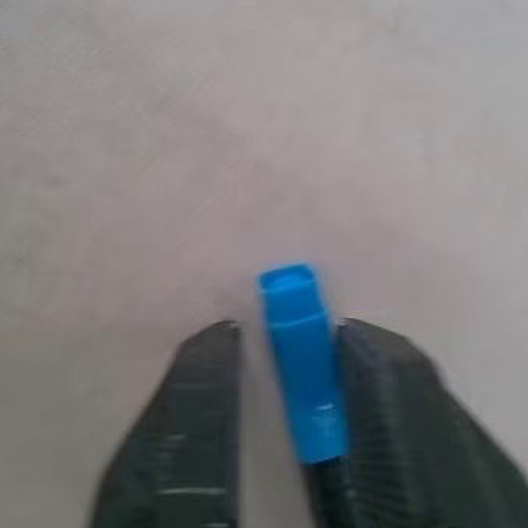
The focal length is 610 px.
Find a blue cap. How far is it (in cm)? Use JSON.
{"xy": [298, 329], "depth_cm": 10.2}
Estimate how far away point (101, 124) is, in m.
0.093
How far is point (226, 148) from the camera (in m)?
0.096
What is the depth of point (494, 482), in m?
0.067
